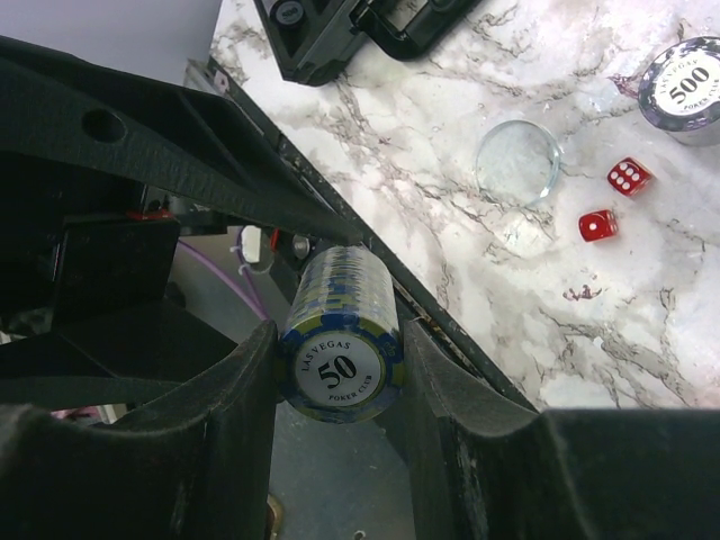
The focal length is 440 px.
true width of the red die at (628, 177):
2 cm
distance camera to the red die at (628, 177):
26 cm
